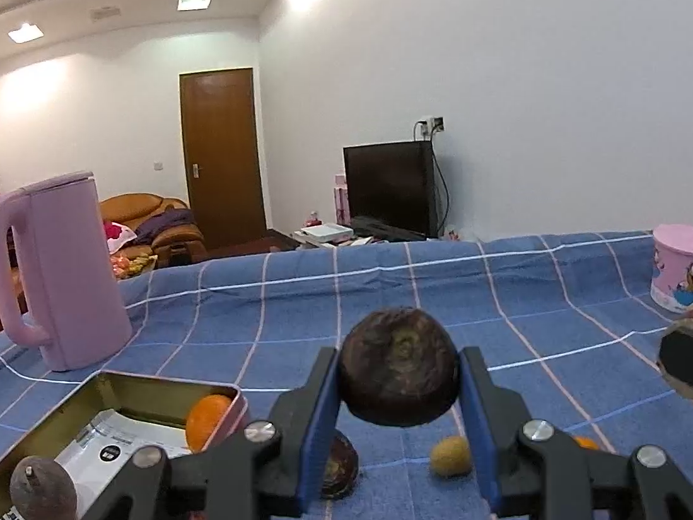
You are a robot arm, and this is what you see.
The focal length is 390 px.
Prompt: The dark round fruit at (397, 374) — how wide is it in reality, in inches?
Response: 1.4

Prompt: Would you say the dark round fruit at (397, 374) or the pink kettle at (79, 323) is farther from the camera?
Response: pink kettle

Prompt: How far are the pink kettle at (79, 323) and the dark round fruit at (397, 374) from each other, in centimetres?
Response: 41.8

